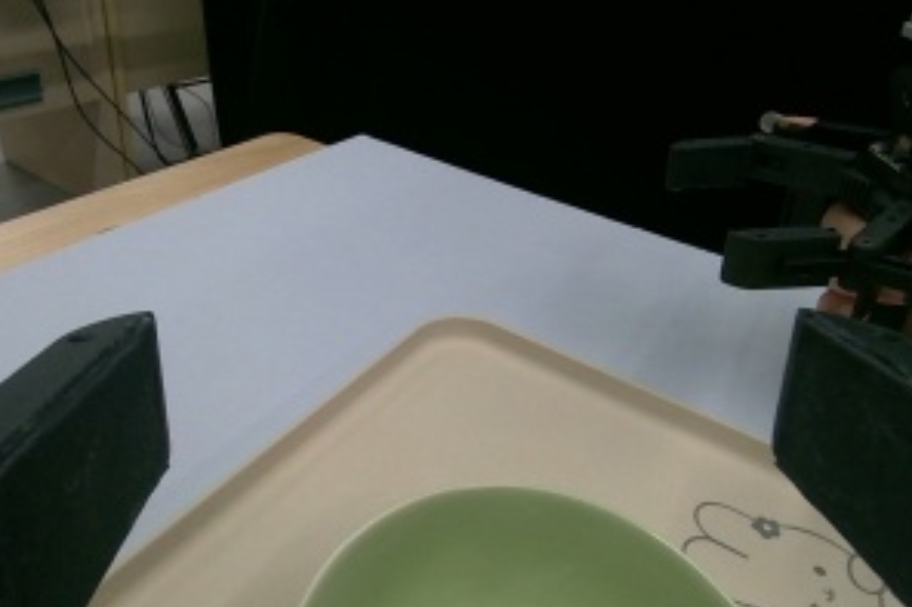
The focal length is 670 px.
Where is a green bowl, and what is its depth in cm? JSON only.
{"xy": [500, 577], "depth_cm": 21.0}
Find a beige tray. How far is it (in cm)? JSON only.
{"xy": [476, 411], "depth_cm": 32.7}
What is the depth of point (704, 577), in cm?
18.1
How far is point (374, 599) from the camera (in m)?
0.193
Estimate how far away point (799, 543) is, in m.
0.272
